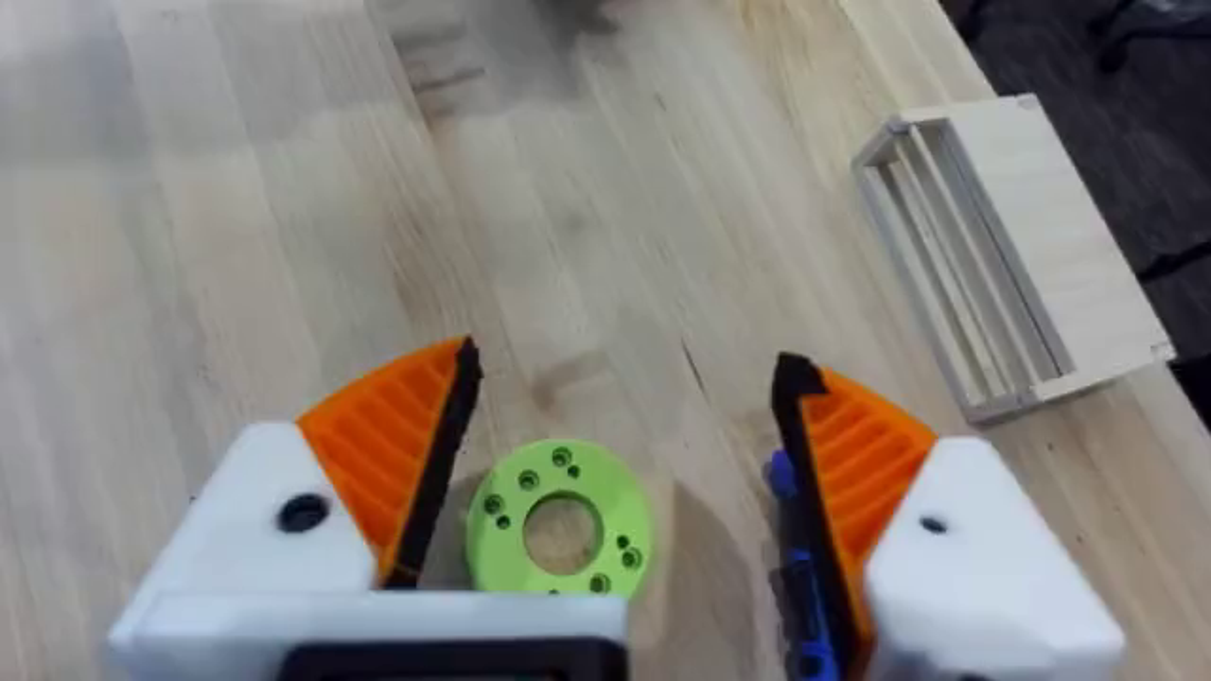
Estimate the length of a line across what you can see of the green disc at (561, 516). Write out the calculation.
Physical size ~ 8.4 cm
Opposite edges: (470, 512), (649, 520)
Size in the image = sqrt((649 - 470)**2 + (520 - 512)**2) = 179 px
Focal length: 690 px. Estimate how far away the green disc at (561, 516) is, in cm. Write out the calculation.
Depth = focal length * physical size / size in the image = 690 * 8.4 / 179 = 32.4 cm
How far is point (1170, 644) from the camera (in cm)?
39.2
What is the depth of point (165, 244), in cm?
34.5
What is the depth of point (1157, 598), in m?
0.400
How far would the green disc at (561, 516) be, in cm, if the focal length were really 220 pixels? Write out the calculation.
Depth = focal length * physical size / size in the image = 220 * 8.4 / 179 = 10.3 cm
